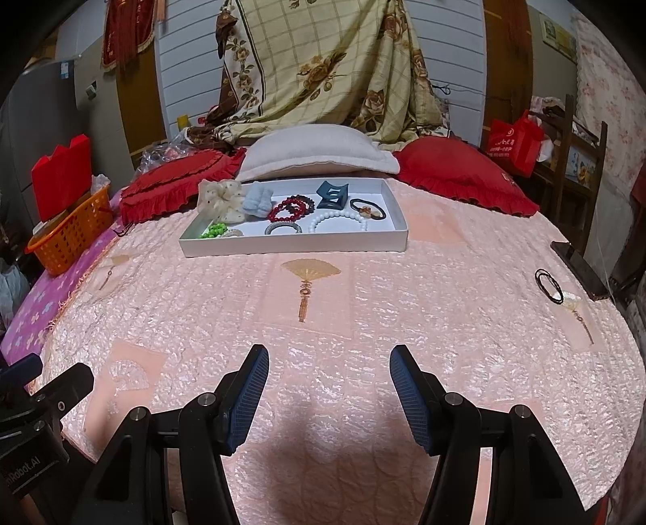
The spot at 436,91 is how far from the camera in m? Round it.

0.85 m.

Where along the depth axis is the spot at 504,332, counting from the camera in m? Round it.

0.22 m.

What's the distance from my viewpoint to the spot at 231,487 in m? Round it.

0.13 m.

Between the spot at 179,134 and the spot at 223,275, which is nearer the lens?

The spot at 223,275.

